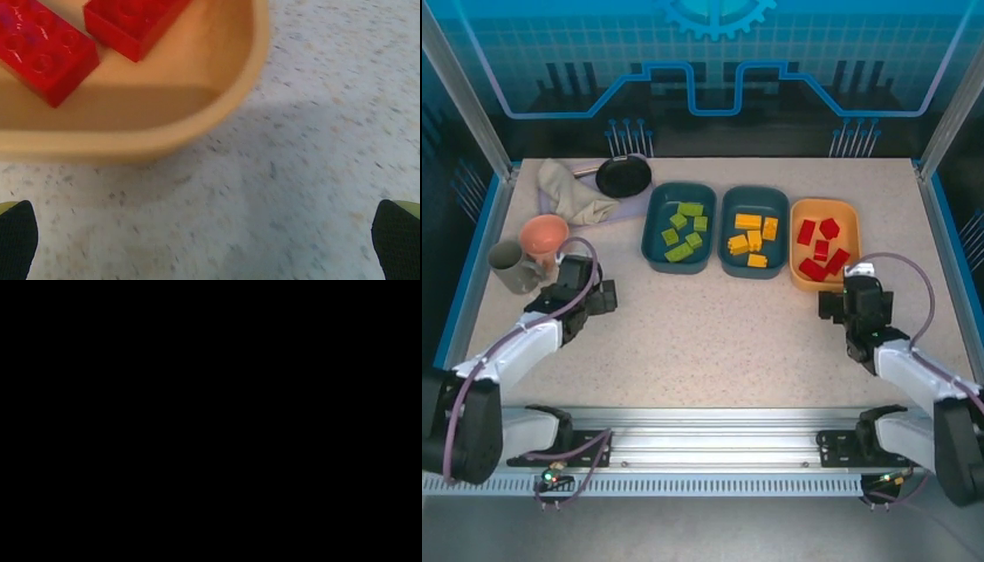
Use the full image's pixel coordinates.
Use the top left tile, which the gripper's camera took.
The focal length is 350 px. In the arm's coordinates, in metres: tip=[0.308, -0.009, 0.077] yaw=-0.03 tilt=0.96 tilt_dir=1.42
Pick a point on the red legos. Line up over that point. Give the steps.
Red legos: pixel (30, 37)
Spot straight below the gripper: (179, 240)
Error right in the picture ≈ -0.071 m
Error up in the picture ≈ 0.080 m
Picture right, in the arm's axes = (cos(yaw), sin(yaw)) = (cos(-0.03), sin(-0.03)) = (1.000, -0.030)
Picture up, in the arm's axes = (-sin(yaw), cos(yaw)) = (0.030, 1.000)
Move = error right · picture right + error up · picture up = -0.071 · (1.000, -0.030) + 0.080 · (0.030, 1.000) = (-0.069, 0.082) m
Goal = tip + move = (0.308, -0.009) + (-0.069, 0.082) = (0.239, 0.073) m
Distance to move = √((-0.069)² + 0.082²) = 0.107 m
Already lined up (within 0.02 m)? 0.107 ≥ 0.02, so no
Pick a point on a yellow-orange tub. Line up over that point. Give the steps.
Yellow-orange tub: pixel (137, 115)
Spot straight below the gripper: (179, 240)
Error right in the picture ≈ -0.022 m
Error up in the picture ≈ 0.055 m
Picture right, in the arm's axes = (cos(yaw), sin(yaw)) = (cos(-0.03), sin(-0.03)) = (1.000, -0.030)
Picture up, in the arm's axes = (-sin(yaw), cos(yaw)) = (0.030, 1.000)
Move = error right · picture right + error up · picture up = -0.022 · (1.000, -0.030) + 0.055 · (0.030, 1.000) = (-0.020, 0.056) m
Goal = tip + move = (0.308, -0.009) + (-0.020, 0.056) = (0.288, 0.047) m
Distance to move = √((-0.020)² + 0.056²) = 0.059 m
Already lined up (within 0.02 m)? 0.059 ≥ 0.02, so no
